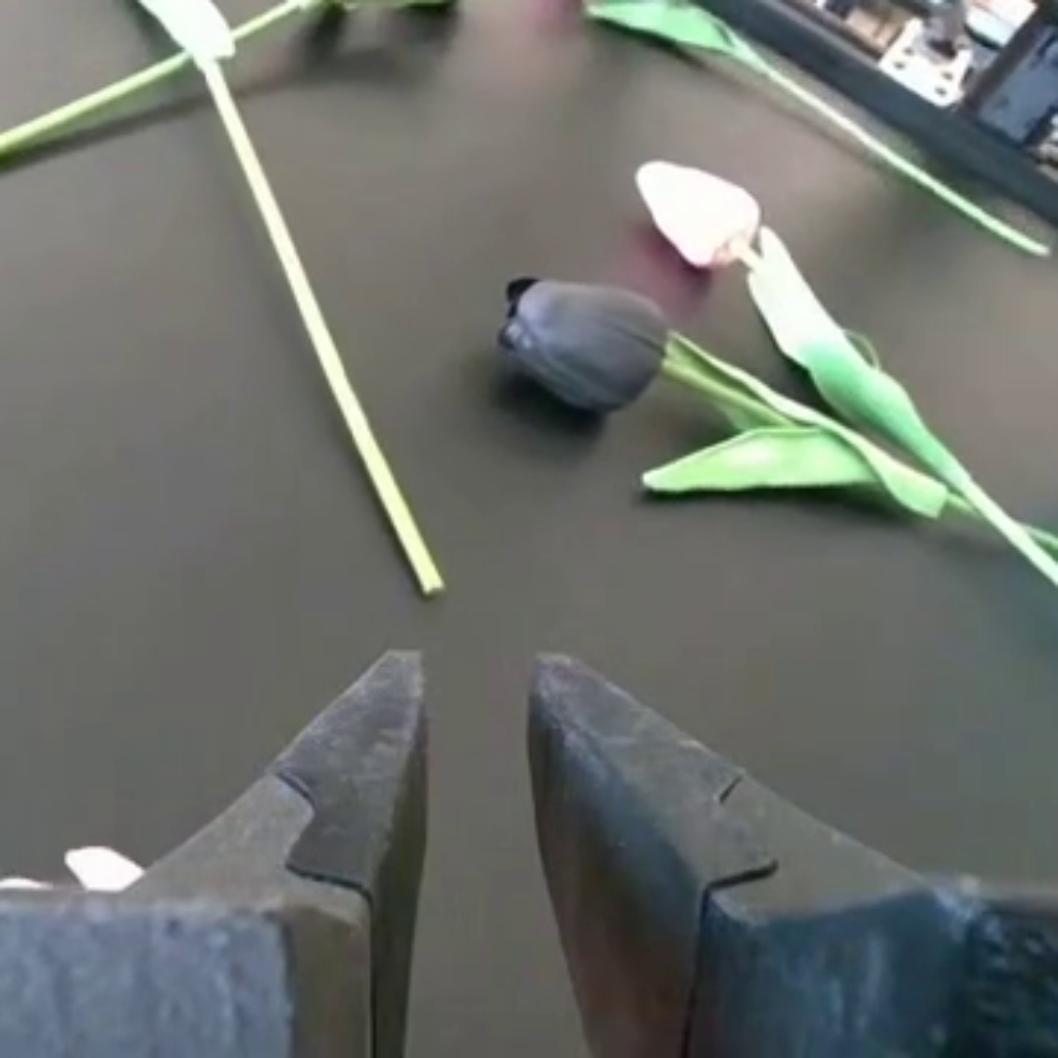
Depth reading at the dark-headed tulip?
1. 47.9 cm
2. 91.2 cm
3. 25.1 cm
4. 173.7 cm
3.
What gripper opening do I need for the dark-headed tulip?
1. 4.4 cm
2. 2.1 cm
3. 9.2 cm
1.
